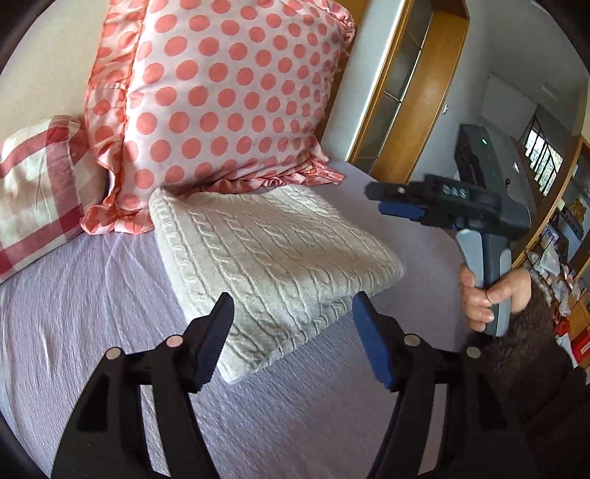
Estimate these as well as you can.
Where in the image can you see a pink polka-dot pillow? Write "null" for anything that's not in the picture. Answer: [228, 100]
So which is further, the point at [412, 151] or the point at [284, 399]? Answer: the point at [412, 151]
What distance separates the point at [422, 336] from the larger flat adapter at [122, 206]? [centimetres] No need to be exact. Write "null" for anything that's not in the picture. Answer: null
